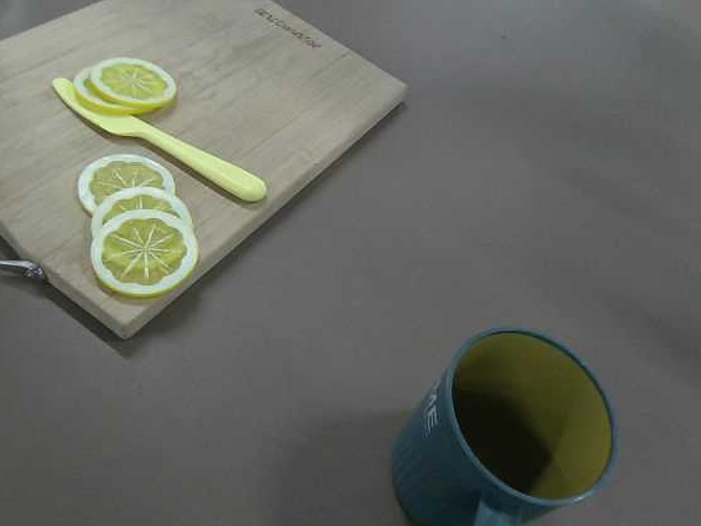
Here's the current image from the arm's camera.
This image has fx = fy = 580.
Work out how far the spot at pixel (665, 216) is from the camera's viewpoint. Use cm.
The depth is 51.9 cm.

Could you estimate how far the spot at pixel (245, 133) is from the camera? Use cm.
42.8 cm from the camera.

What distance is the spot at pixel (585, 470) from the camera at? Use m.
About 0.261 m from the camera.

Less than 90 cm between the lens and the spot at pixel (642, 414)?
yep

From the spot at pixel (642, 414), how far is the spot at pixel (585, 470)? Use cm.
Best guess: 15.1 cm.

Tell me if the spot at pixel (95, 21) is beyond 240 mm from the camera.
yep

